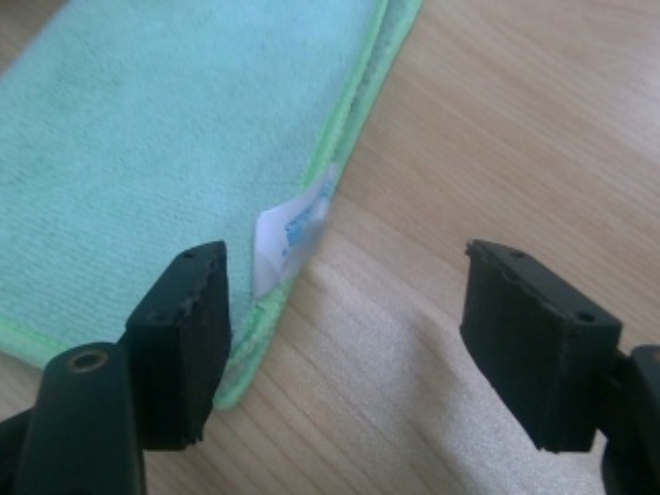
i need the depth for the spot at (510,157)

Approximately 15.3 centimetres.

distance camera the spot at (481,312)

Approximately 9.4 centimetres.

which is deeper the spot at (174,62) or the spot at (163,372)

The spot at (174,62).

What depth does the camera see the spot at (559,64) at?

Approximately 17.1 centimetres.

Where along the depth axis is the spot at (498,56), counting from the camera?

Approximately 17.2 centimetres.

